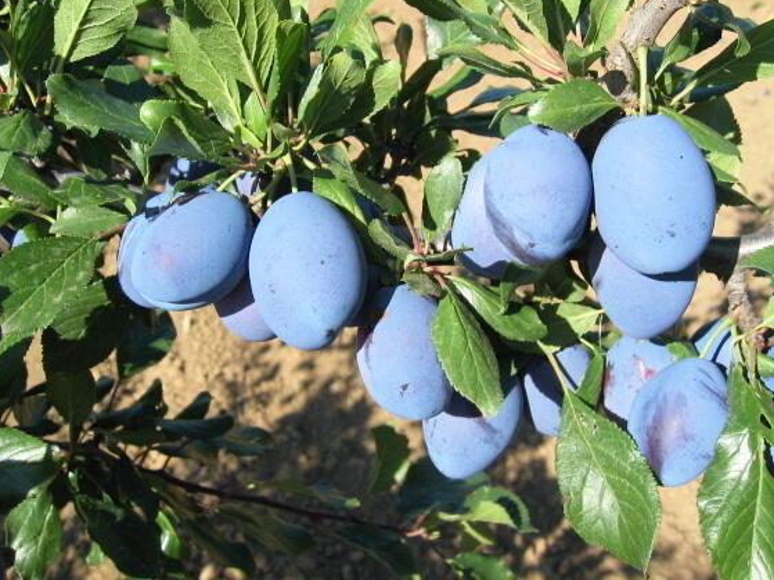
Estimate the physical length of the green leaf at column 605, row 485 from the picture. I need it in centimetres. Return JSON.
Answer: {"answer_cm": 6.1}
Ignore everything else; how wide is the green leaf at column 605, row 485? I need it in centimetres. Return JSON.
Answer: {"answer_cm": 2.8}
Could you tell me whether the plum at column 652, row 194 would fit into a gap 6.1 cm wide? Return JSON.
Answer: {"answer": true}
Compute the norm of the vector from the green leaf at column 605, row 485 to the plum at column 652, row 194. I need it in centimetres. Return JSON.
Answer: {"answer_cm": 9.9}
